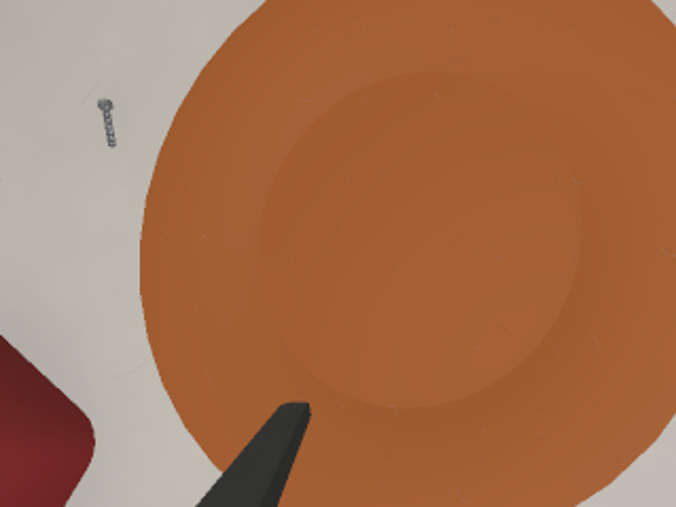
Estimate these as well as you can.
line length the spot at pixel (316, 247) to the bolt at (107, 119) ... 117 mm
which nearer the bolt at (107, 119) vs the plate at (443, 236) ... the plate
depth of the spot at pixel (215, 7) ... 267 mm
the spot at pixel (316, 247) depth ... 215 mm
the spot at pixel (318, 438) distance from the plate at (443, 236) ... 81 mm
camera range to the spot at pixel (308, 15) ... 228 mm
